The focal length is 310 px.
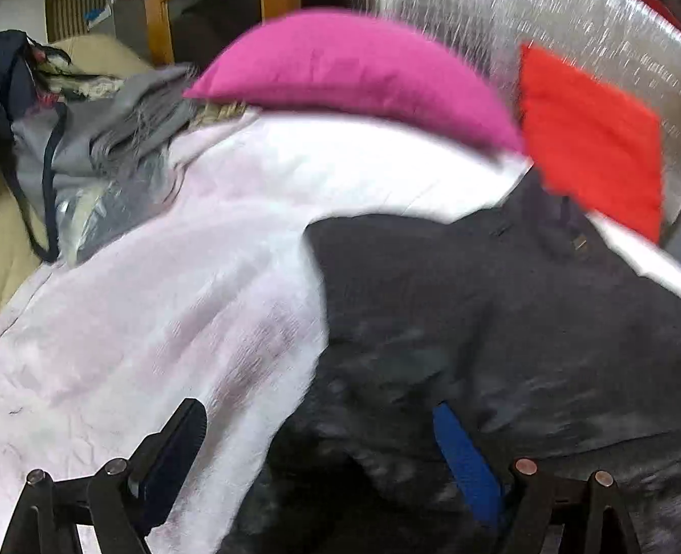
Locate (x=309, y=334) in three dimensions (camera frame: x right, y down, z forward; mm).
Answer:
(-19, 36, 193)

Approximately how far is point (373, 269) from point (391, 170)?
189 mm

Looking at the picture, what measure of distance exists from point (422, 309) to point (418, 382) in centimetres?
4.0

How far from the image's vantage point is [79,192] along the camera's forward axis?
0.259 metres

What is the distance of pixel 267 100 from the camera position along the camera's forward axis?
332mm

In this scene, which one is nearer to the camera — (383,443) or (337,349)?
(383,443)

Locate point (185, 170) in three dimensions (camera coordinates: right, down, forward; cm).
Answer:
(-20.3, -15.0, 36.6)

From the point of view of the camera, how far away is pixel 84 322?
20.2cm

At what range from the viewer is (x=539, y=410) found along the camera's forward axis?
0.114 meters

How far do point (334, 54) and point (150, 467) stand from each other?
1.221ft

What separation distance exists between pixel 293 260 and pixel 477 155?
245 mm

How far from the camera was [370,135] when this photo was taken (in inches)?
13.11

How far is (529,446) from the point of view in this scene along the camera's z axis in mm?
104

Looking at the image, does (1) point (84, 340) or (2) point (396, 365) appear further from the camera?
(1) point (84, 340)

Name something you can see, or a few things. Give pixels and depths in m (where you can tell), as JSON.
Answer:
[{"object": "magenta pillow", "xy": [354, 74], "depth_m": 0.283}, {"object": "silver foil panel", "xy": [496, 24]}, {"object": "red cushion", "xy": [592, 135]}, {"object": "pale bedcover", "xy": [141, 333], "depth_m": 0.188}, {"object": "dark jacket", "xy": [496, 333], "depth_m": 0.142}]

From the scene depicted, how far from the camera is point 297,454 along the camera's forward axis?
0.110m

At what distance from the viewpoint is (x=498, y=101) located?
30.2 centimetres
